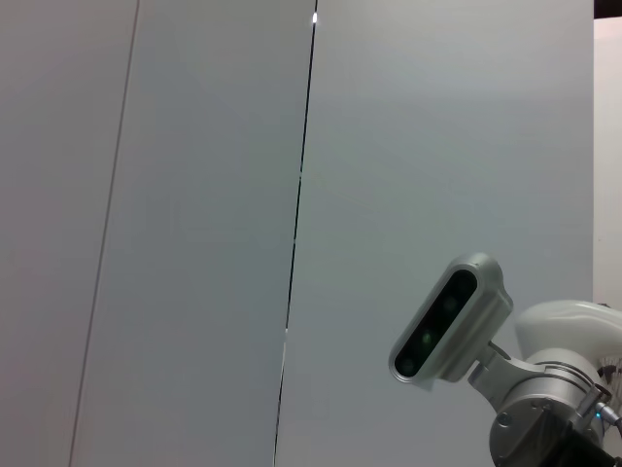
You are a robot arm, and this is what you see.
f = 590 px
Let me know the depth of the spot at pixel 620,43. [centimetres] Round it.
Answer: I'd estimate 233 cm.
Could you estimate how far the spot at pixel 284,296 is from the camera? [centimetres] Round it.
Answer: Close to 85 cm.
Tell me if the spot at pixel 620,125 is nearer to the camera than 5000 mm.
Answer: Yes.
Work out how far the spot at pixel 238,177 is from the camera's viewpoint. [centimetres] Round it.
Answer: I'd estimate 72 cm.
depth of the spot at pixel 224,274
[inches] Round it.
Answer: Estimated at 27 in.
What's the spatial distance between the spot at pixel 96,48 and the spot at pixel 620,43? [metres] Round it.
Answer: About 2.38 m.
